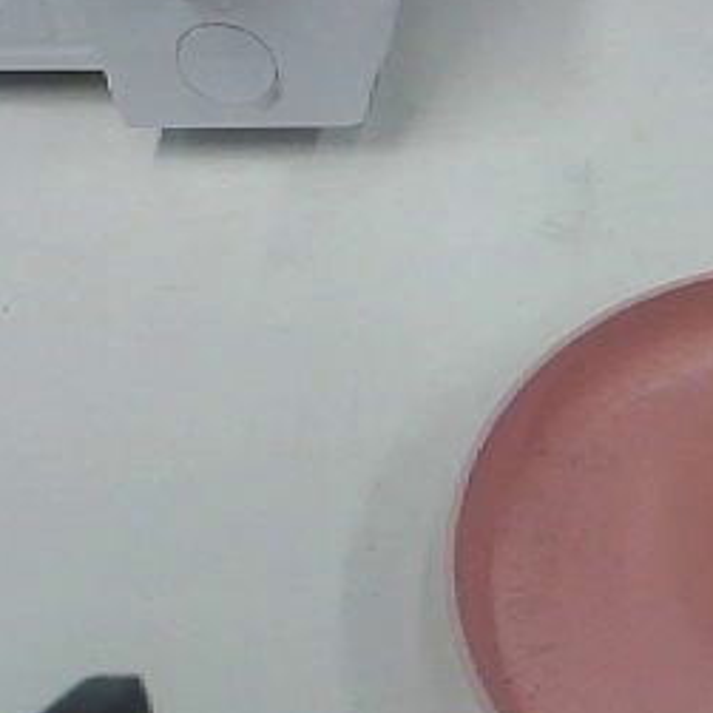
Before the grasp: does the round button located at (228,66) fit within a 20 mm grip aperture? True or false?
False
